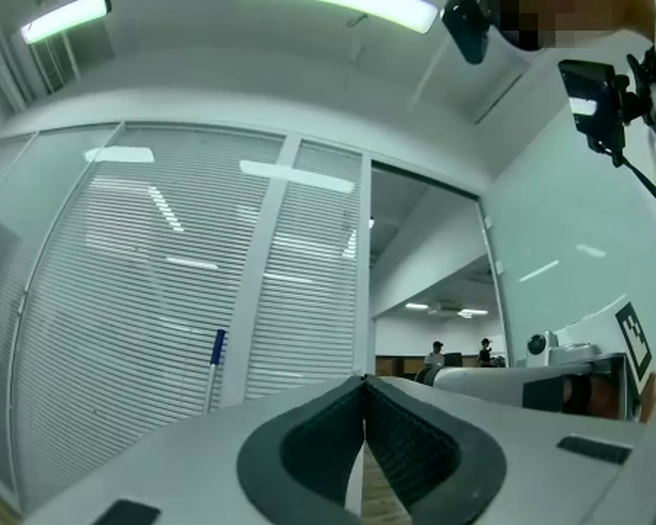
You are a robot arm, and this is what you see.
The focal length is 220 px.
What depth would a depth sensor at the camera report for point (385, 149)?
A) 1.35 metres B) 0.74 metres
A
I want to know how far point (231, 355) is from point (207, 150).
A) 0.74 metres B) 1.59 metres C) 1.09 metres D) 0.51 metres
C
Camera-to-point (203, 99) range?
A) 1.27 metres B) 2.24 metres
A
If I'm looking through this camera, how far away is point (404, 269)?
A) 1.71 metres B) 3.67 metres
B
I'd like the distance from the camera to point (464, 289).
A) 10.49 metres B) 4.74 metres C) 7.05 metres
B
